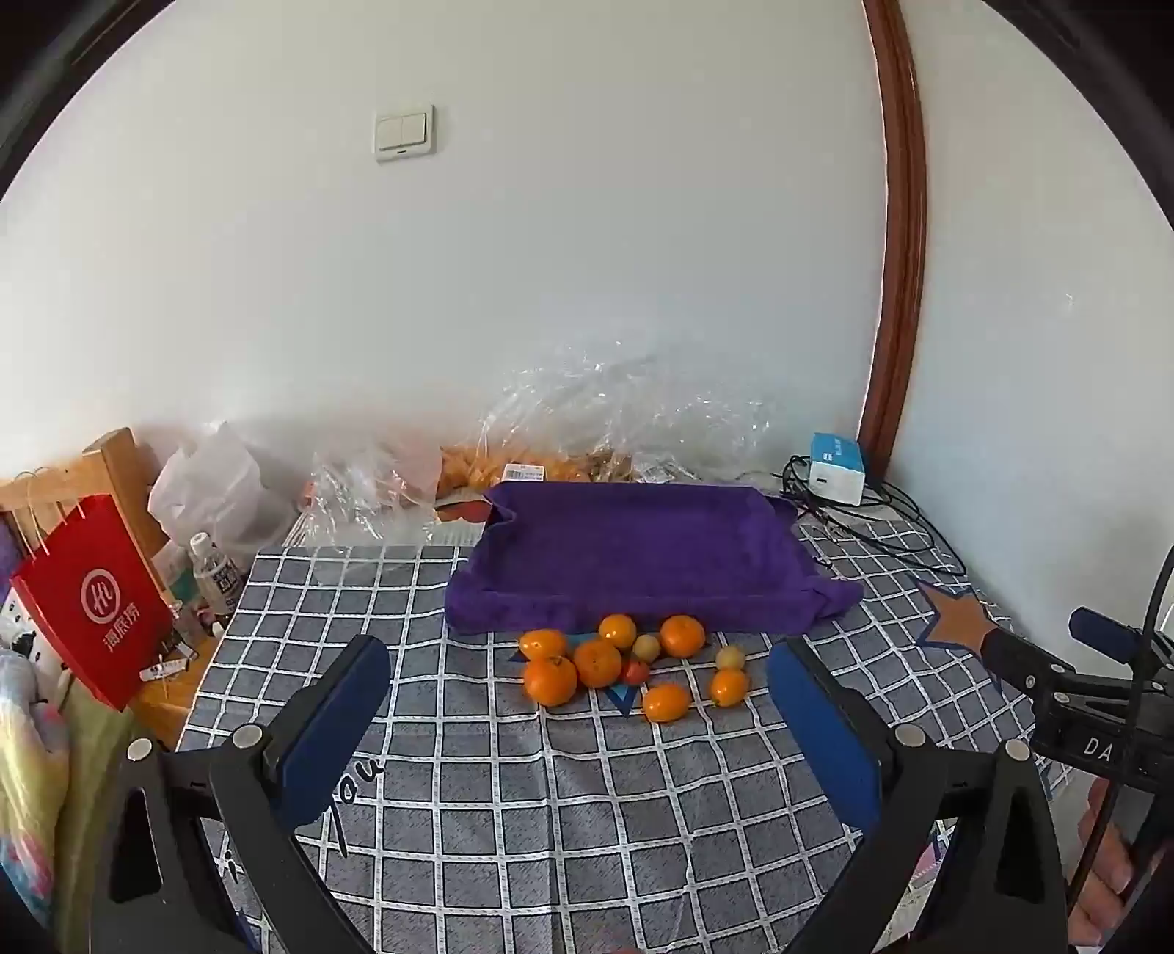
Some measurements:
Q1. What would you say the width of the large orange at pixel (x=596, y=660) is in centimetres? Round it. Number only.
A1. 4

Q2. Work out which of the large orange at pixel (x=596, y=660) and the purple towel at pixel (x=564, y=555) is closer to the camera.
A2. large orange

